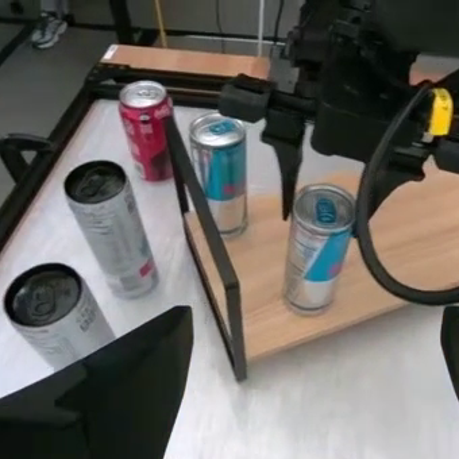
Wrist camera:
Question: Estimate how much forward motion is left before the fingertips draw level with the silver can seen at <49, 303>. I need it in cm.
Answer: around 18.3 cm

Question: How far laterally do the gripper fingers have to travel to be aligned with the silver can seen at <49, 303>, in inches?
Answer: left by 6.8 in

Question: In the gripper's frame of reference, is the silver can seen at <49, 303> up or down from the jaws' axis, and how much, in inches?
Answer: down by 3.5 in

